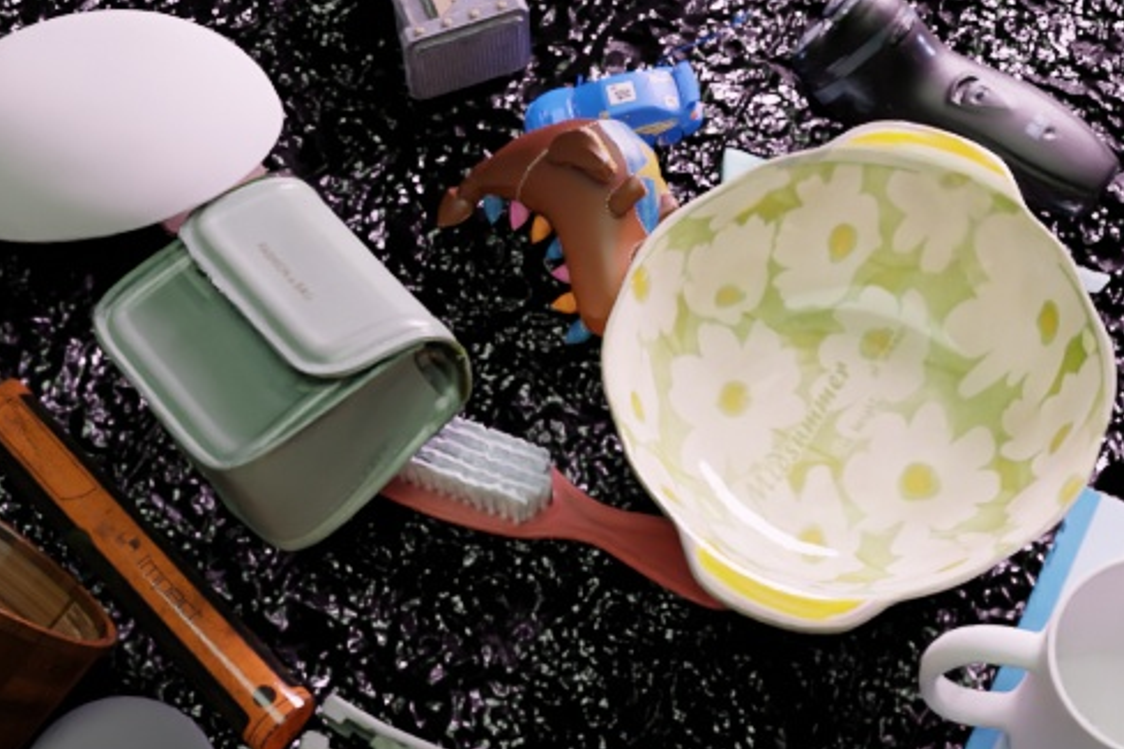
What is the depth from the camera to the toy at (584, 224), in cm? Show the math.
Opposite edges: (446, 194), (613, 310)
True span parallel to the image plane ~ 8.3 cm
Span in pixels = sqrt((613 - 446)**2 + (310 - 194)**2) = 203 px
Focal length ~ 2110 px
Distance from the camera = focal length * true span / span in pixels = 2110 * 8.3 / 203 = 86.3 cm
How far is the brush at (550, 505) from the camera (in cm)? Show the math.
Opposite edges: (381, 492), (720, 603)
True span parallel to the image plane ~ 13.8 cm
Span in pixels = sqrt((720 - 381)**2 + (603 - 492)**2) = 357 px
Distance from the camera = focal length * true span / span in pixels = 2110 * 13.8 / 357 = 81.6 cm
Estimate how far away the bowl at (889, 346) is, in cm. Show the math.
Opposite edges: (640, 482), (1075, 265)
True span parallel to the image plane ~ 18.7 cm
Span in pixels = sqrt((1075 - 640)**2 + (482 - 265)**2) = 486 px
Distance from the camera = focal length * true span / span in pixels = 2110 * 18.7 / 486 = 81.2 cm
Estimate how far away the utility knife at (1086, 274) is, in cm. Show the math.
Opposite edges: (720, 159), (1109, 281)
True span parallel to the image plane ~ 16.8 cm
Span in pixels = sqrt((1109 - 720)**2 + (281 - 159)**2) = 408 px
Distance from the camera = focal length * true span / span in pixels = 2110 * 16.8 / 408 = 86.9 cm
